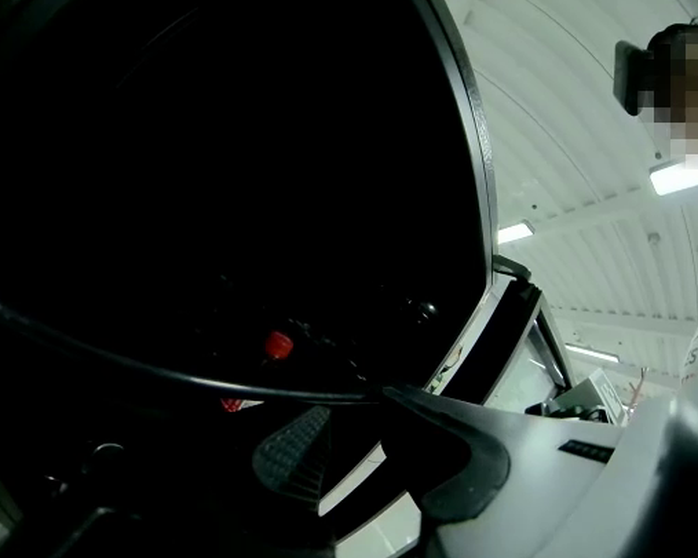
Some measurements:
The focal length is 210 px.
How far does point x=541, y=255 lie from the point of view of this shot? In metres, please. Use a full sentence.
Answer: In this image, the depth of point x=541, y=255 is roughly 2.22 m.
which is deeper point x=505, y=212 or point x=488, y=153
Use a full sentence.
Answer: Given point x=505, y=212 and point x=488, y=153, the farther one from the lens is point x=505, y=212.
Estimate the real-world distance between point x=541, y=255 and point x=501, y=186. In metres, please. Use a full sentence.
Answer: In the real scene, point x=541, y=255 and point x=501, y=186 are separated by 1.20 m, point to point.
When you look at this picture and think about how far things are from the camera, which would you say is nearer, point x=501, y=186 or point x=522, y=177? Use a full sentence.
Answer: Comparing point x=501, y=186 and point x=522, y=177, the smaller distance from the camera belongs to point x=522, y=177.
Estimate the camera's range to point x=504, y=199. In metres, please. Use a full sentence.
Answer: Along the camera's viewing axis, point x=504, y=199 is 2.03 m out.
